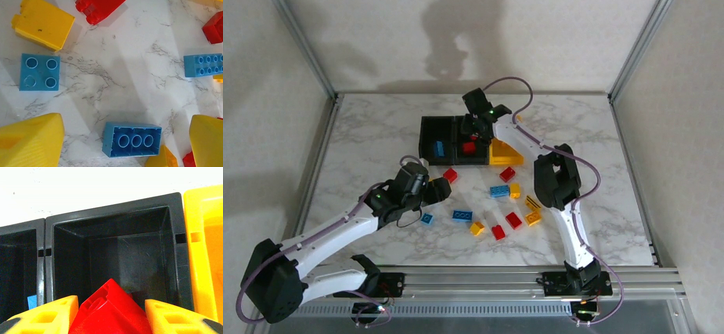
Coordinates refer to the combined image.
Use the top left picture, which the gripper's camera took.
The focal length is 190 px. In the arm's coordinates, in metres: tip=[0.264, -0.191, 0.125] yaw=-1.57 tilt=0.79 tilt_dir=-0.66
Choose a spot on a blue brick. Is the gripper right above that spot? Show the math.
Blue brick: pixel (131, 139)
Going straight down, the gripper lands at: (68, 100)
Error right in the picture ≈ 0.061 m
Error up in the picture ≈ -0.042 m
Picture right, in the arm's axes = (cos(yaw), sin(yaw)) = (cos(-1.57), sin(-1.57)) = (0.001, -1.000)
Picture up, in the arm's axes = (-sin(yaw), cos(yaw)) = (1.000, 0.001)
Move = error right × picture right + error up × picture up = 0.061 × (0.001, -1.000) + (-0.042) × (1.000, 0.001) = (-0.042, -0.061) m
Goal = tip + move = (0.264, -0.191) + (-0.042, -0.061) = (0.222, -0.252) m
Length of the move = √((-0.042)² + (-0.061)²) = 0.074 m
Lined up (within 0.02 m)? 0.074 ≥ 0.02, so no
